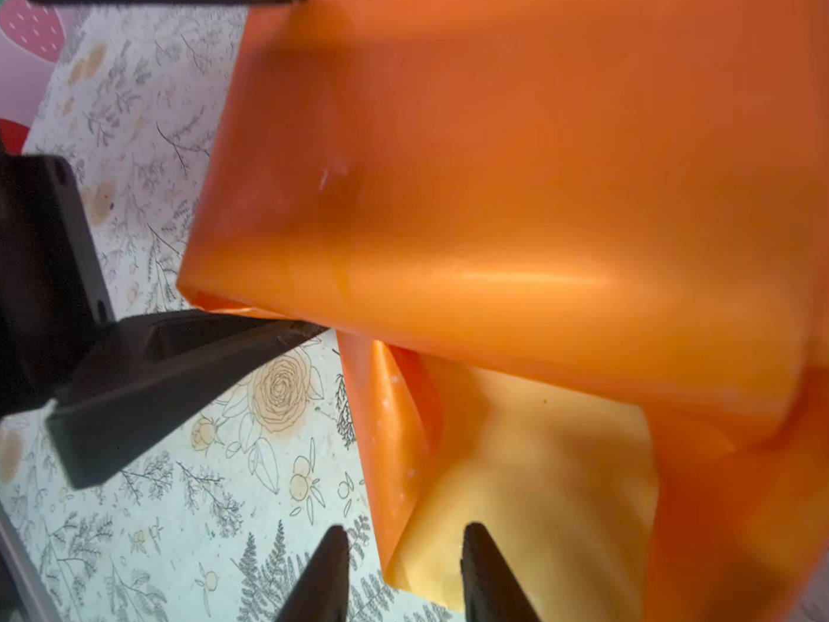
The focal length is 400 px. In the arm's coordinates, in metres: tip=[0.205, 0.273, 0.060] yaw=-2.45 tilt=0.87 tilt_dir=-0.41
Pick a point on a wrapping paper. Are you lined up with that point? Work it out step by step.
Wrapping paper: pixel (445, 128)
Spot straight below the gripper: (475, 521)
Error right in the picture ≈ 0.025 m (as if seen from straight overhead; perspective puts the point's pixel left of the landing spot)
Error up in the picture ≈ 0.078 m
Picture right, in the arm's axes = (cos(yaw), sin(yaw)) = (cos(-2.45), sin(-2.45)) = (-0.770, -0.638)
Picture up, in the arm's axes = (-sin(yaw), cos(yaw)) = (0.638, -0.770)
Move = error right × picture right + error up × picture up = 0.025 × (-0.770, -0.638) + 0.078 × (0.638, -0.770) = (0.031, -0.076) m
Goal = tip + move = (0.205, 0.273) + (0.031, -0.076) = (0.236, 0.197) m
Distance to move = √(0.031² + (-0.076)²) = 0.082 m
Lined up (within 0.02 m)? 0.082 ≥ 0.02, so no
